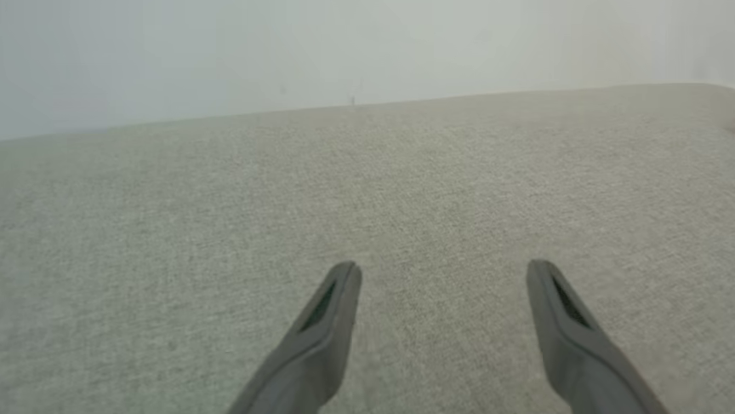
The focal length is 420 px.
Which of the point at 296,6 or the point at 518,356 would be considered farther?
the point at 296,6

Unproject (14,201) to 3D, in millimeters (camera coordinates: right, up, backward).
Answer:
(-149, 2, -193)

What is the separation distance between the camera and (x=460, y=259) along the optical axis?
156 mm

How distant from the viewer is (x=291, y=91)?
1.791 feet

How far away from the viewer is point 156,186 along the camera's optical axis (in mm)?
201

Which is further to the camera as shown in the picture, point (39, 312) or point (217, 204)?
point (217, 204)

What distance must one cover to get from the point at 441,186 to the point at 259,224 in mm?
82

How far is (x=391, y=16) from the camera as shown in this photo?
20.81 inches

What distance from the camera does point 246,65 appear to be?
20.16 inches

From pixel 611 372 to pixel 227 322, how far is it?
109mm

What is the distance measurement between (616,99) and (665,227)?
222 mm

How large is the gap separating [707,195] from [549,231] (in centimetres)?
11.5

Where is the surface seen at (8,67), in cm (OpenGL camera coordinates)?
(-35.3, 13.7, -44.7)

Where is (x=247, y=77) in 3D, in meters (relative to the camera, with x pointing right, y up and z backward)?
(-0.142, 0.153, -0.521)

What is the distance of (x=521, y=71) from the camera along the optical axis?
0.634 meters

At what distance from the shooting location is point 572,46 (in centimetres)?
63.4

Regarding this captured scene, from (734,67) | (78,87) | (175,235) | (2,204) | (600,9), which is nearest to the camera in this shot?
(175,235)

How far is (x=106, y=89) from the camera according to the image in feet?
1.587

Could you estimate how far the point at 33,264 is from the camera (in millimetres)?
157

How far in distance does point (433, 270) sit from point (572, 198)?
90 mm

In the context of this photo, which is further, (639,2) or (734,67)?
(734,67)

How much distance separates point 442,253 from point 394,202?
0.038m

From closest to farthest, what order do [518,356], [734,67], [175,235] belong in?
[518,356]
[175,235]
[734,67]
